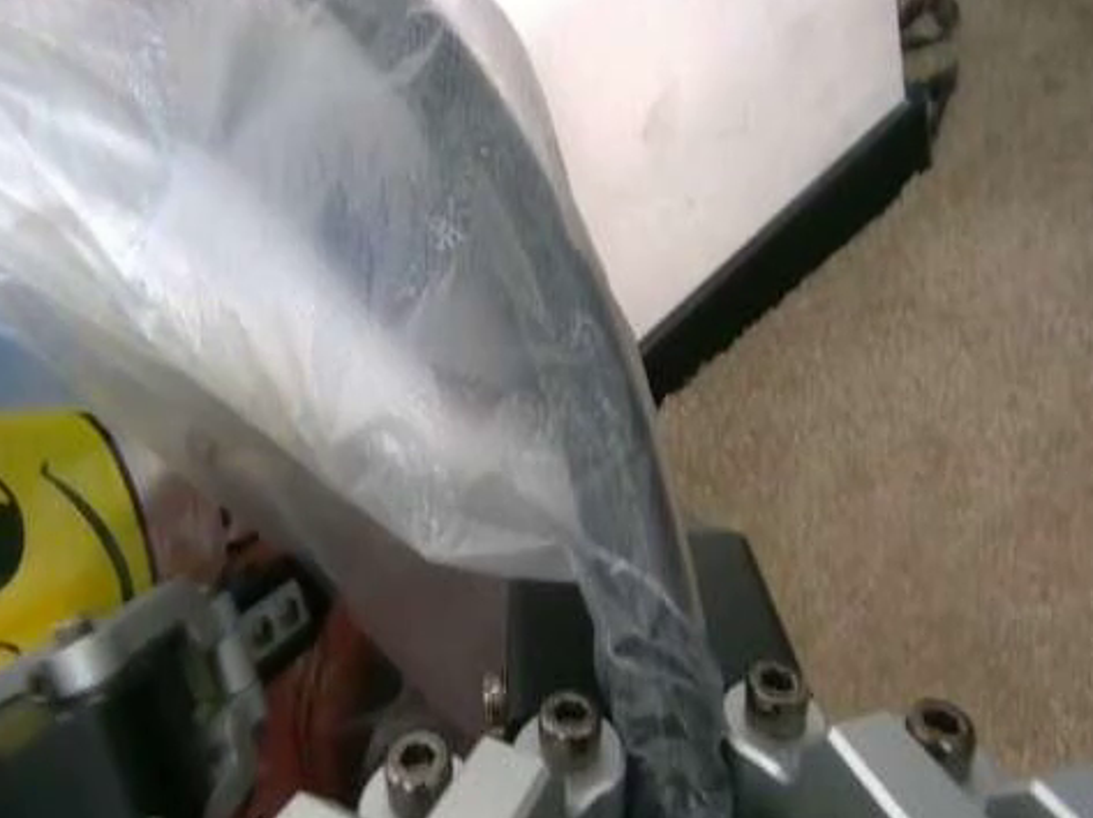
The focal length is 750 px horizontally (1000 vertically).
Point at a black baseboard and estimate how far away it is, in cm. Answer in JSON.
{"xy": [867, 179], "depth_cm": 54.5}
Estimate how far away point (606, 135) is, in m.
0.467
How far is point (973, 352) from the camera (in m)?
0.475
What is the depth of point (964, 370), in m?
0.473
